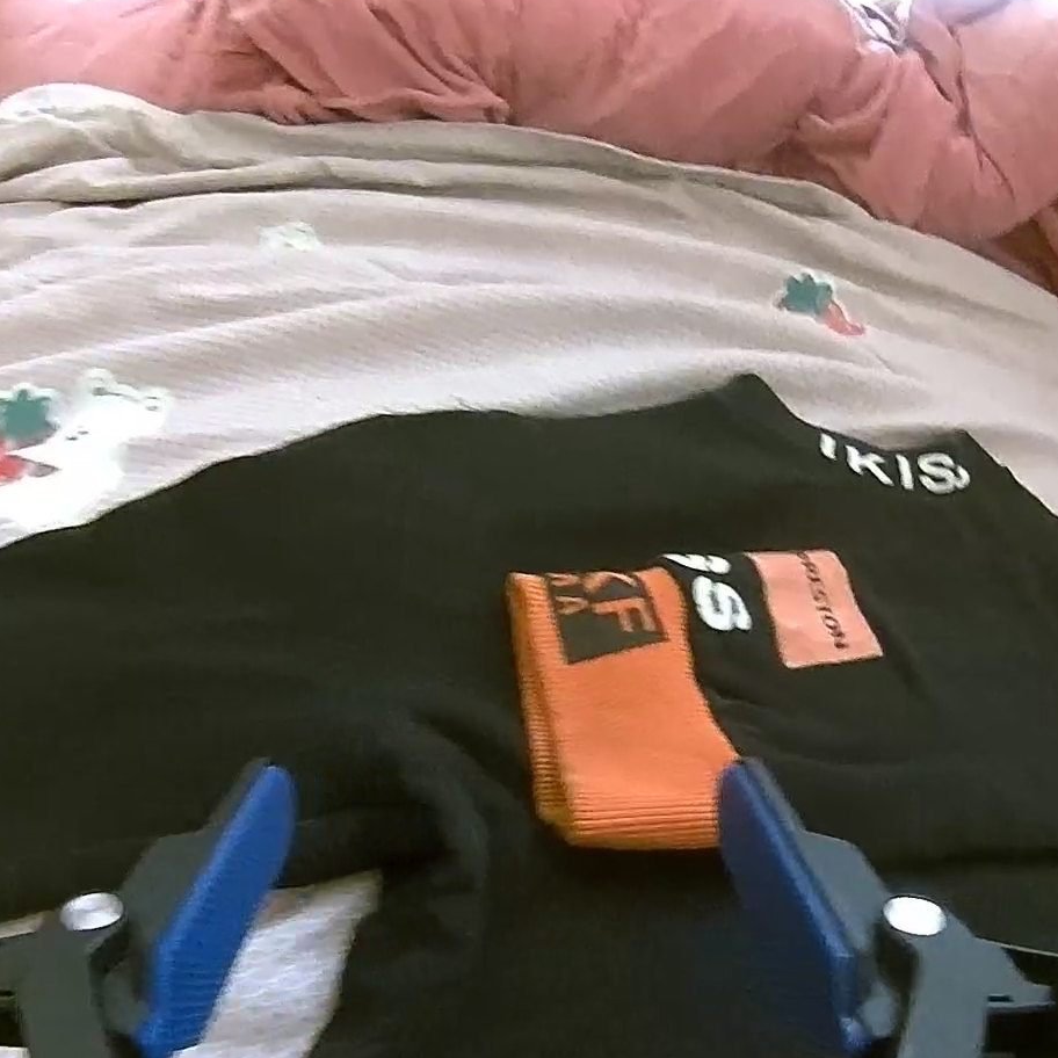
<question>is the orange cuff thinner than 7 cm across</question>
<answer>Yep.</answer>
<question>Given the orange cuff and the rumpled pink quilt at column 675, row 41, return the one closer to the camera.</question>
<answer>orange cuff</answer>
